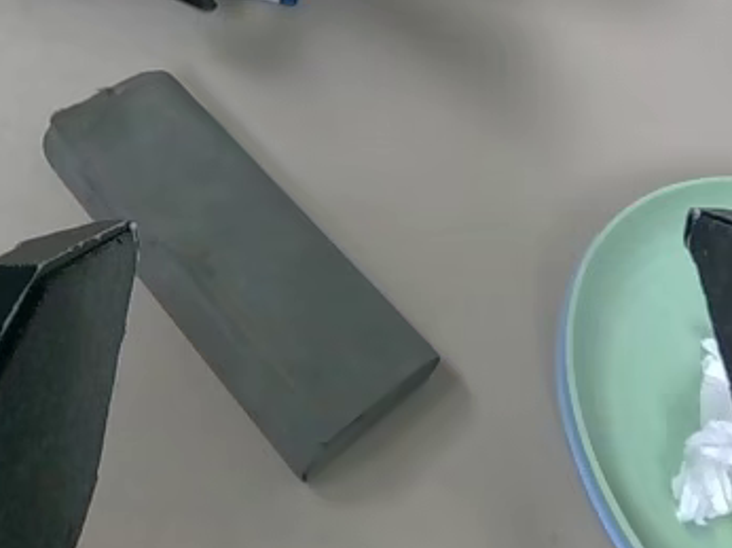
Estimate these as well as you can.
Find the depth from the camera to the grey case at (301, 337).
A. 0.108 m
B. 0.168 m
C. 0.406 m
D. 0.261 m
D.
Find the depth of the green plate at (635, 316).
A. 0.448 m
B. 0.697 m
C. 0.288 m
C.
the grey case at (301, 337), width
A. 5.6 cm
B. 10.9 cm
A.
